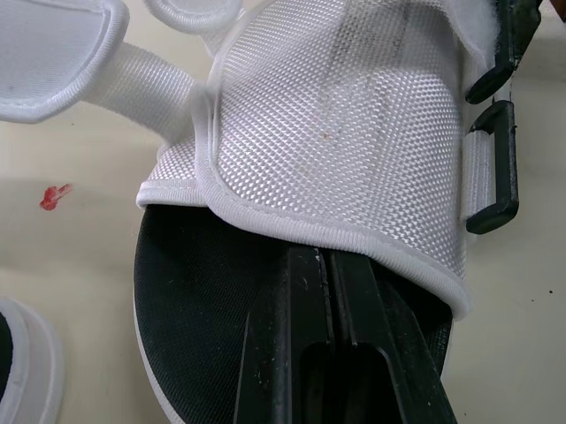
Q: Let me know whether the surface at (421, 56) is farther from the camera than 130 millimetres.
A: no
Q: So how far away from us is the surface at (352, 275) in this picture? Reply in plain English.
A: I'd say 68 millimetres.
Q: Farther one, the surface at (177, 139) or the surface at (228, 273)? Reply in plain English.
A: The surface at (177, 139).
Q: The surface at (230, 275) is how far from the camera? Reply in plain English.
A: That's 95 millimetres.
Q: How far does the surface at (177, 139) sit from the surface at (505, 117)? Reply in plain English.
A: Around 102 millimetres, point to point.
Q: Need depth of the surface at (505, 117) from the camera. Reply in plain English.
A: The surface at (505, 117) sits about 101 millimetres away.
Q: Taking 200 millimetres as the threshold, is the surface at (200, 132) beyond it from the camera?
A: no
